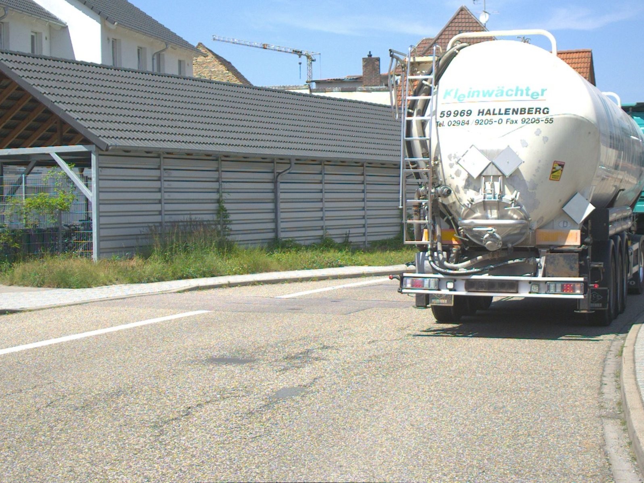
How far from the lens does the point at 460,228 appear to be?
17.7m

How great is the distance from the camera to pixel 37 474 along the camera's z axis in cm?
814

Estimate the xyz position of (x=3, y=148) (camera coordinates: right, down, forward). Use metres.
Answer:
(-6.80, -1.97, 29.35)

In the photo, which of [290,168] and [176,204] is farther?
[290,168]

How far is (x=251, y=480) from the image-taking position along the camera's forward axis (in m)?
8.02

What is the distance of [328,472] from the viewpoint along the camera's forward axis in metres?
8.34

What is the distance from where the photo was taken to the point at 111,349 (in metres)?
15.7

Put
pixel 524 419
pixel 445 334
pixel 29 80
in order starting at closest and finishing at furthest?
pixel 524 419, pixel 445 334, pixel 29 80

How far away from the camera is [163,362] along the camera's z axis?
562 inches

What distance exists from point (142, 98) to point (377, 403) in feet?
70.6

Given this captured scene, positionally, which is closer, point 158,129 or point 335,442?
point 335,442

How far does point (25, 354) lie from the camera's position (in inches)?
593

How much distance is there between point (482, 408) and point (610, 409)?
3.40ft

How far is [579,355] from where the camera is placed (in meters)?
15.4

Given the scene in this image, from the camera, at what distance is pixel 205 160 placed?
3147cm

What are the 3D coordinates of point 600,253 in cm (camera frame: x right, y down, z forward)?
(371, 16, 1847)

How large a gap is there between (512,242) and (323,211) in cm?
2003

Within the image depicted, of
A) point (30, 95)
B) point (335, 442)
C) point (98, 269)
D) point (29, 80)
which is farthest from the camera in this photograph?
point (30, 95)

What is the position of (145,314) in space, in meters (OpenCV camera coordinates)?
(-2.69, 1.10, 20.94)

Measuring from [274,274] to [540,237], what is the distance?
13661 mm

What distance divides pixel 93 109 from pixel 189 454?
21.0 meters

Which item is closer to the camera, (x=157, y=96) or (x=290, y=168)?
(x=157, y=96)

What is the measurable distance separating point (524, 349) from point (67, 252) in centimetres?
1421
